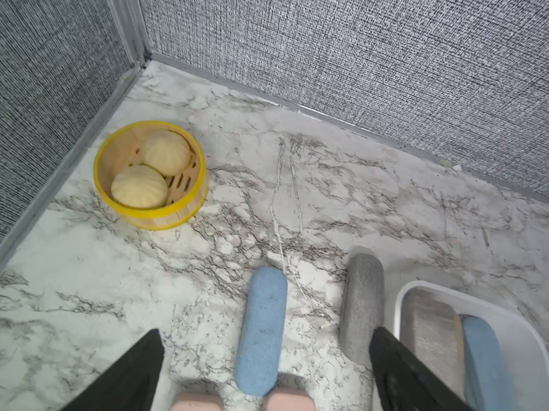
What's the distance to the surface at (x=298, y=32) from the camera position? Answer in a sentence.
That's 44.4 cm.

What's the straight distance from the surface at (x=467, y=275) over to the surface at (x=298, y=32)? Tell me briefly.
Roughly 54.5 cm in a straight line.

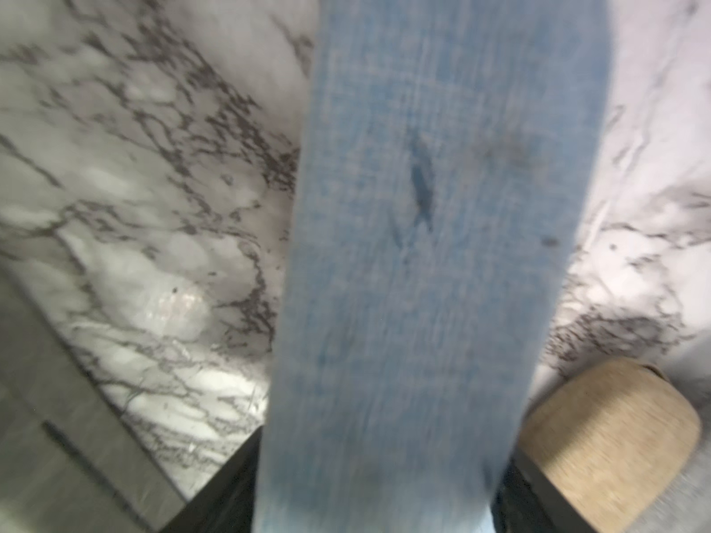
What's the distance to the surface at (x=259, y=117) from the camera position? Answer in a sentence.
That's 7.3 cm.

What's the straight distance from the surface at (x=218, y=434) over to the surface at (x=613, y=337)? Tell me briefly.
Roughly 16.7 cm in a straight line.

